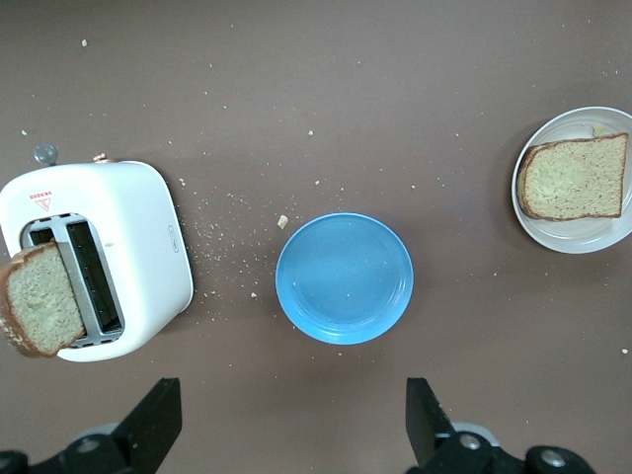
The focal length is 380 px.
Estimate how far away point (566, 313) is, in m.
0.575
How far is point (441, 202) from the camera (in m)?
0.547
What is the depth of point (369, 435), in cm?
62.5
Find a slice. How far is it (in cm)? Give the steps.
Location: (569, 178)
Edge pixels: (571, 140), (576, 218)
Apparent span = √((576 − 571)² + (218 − 140)²) = 78 px
True span ≈ 10.6 cm
Distance = focal length × true span / apparent span = 380 × 10.6 / 78 = 51.6 cm
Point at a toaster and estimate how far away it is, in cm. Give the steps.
Location: (109, 212)
Edge pixels: (70, 164), (130, 351)
Apparent span = √((130 − 70)² + (351 − 164)²) = 196 px
True span ≈ 21.4 cm
Distance = focal length × true span / apparent span = 380 × 21.4 / 196 = 41.5 cm
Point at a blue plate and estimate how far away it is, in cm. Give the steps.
Location: (346, 266)
Edge pixels: (276, 278), (413, 278)
Apparent span = 413 − 276 = 137 px
True span ≈ 19.7 cm
Distance = focal length × true span / apparent span = 380 × 19.7 / 137 = 54.6 cm
